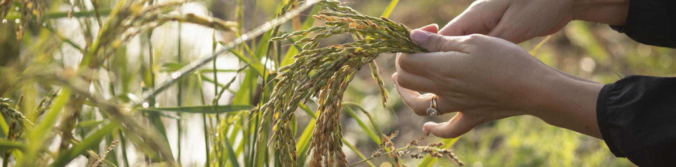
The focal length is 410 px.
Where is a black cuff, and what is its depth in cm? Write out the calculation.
Position in the image: (604, 120)
Edge pixels: (601, 88), (616, 156)
Span in pixels = √((616 - 601)² + (156 - 88)²) = 70 px
Physical span ≈ 8.1 cm
Distance from the camera = focal length · physical span / span in pixels = 410 · 8.1 / 70 = 47.4 cm
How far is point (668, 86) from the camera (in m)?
0.473
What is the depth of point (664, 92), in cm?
47.4
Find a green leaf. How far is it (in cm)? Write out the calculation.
Position in the image: (205, 108)
Edge pixels: (140, 110), (253, 107)
Span in pixels = √((253 - 140)² + (110 - 107)²) = 113 px
Physical span ≈ 13.7 cm
Distance from the camera = focal length · physical span / span in pixels = 410 · 13.7 / 113 = 49.7 cm
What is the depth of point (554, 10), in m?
0.615
